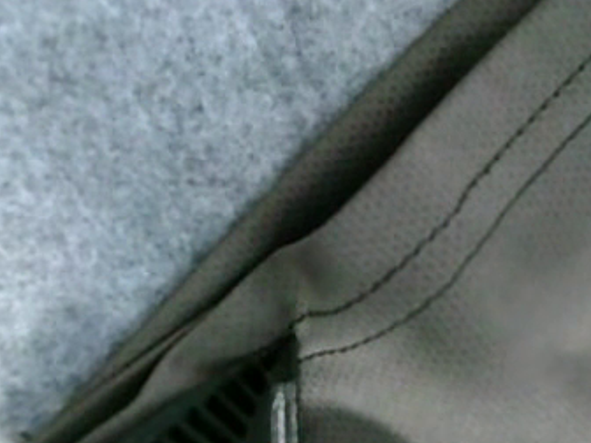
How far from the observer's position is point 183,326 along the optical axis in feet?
0.399

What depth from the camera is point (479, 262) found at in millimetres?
132

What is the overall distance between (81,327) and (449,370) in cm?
6.0

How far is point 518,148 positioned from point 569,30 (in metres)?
0.020

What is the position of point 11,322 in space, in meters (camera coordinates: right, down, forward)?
(-0.041, 0.015, 0.119)

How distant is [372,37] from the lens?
0.121m

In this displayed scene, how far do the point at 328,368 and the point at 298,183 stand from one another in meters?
0.032

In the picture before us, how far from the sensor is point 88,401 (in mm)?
120

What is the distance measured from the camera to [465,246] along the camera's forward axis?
0.131m

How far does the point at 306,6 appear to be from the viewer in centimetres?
11.7

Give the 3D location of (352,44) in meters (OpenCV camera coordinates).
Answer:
(0.009, -0.027, 0.120)

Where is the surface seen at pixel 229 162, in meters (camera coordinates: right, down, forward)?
(-0.010, -0.009, 0.120)

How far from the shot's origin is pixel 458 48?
0.410 feet

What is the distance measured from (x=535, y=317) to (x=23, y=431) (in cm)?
8.5

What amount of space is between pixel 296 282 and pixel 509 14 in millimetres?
54

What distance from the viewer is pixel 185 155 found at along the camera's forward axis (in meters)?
0.118

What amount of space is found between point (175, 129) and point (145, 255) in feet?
0.064

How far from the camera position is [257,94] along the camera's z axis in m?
0.119
